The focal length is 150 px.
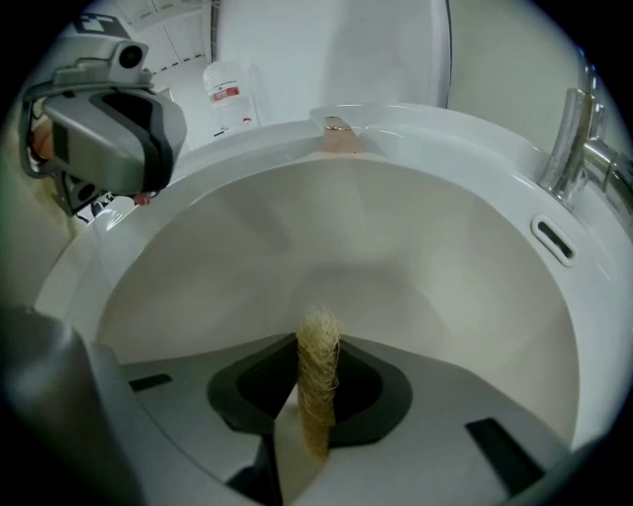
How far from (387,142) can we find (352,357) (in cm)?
21.2

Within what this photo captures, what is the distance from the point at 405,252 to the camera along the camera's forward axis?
137 mm

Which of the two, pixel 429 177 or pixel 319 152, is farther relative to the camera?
pixel 319 152

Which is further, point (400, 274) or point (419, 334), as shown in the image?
point (400, 274)

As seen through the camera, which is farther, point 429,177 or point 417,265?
point 417,265

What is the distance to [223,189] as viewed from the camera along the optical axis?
10.5cm

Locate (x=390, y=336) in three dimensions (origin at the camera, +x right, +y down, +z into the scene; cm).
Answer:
(6.7, 7.2, 11.6)

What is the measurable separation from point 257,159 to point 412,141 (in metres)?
0.198

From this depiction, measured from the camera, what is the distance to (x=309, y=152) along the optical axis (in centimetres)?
19.6

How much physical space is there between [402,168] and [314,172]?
3.11 inches

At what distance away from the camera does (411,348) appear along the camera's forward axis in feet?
0.344

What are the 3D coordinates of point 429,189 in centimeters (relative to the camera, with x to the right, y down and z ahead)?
(10.1, -5.9, 10.6)

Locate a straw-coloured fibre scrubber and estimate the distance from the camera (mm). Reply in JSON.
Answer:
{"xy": [318, 380], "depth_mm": 80}

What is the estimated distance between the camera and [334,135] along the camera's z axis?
14.7 cm

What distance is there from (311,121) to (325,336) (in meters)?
0.465

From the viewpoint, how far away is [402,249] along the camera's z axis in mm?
138

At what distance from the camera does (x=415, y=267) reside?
132 millimetres

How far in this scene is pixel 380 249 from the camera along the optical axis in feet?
0.481
